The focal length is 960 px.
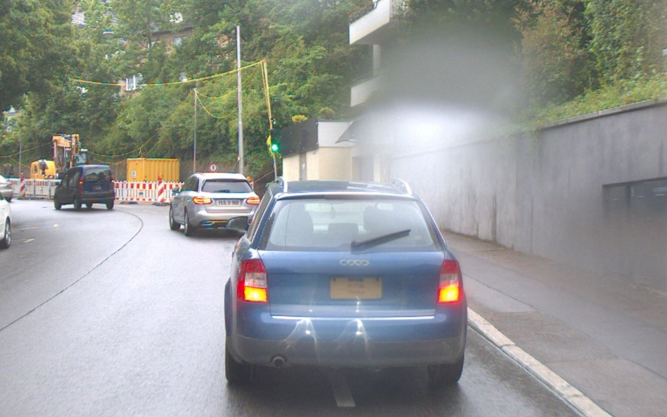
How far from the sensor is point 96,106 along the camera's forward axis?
230 ft

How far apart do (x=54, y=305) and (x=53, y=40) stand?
21.3 metres

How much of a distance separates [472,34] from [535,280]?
34.1ft

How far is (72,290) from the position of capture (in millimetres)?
12058

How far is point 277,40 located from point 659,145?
43.0m

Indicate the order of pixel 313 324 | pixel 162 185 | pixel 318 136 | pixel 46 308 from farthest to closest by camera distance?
pixel 162 185
pixel 318 136
pixel 46 308
pixel 313 324

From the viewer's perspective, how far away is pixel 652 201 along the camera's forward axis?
1125 centimetres

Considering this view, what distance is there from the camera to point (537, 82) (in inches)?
700

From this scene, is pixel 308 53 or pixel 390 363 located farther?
pixel 308 53

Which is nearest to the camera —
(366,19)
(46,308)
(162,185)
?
(46,308)

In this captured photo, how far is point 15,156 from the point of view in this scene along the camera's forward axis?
247 ft

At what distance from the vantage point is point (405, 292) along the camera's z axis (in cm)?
595

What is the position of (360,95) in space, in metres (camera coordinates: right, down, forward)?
(1.21, -4.82, 42.83)

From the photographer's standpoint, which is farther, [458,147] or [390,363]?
[458,147]

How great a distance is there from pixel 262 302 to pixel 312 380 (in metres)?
0.57

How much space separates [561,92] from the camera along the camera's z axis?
17412mm

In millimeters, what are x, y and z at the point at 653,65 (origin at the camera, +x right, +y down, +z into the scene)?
(4479, -1901, 13300)

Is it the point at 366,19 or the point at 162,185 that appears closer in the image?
the point at 366,19

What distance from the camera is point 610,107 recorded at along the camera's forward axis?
1321cm

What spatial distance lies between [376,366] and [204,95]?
1990 inches

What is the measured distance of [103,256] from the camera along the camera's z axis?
17.0 m

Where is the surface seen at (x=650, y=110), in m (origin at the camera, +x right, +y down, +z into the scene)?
(3.81, -1.12, 11.47)

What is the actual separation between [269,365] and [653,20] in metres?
9.24
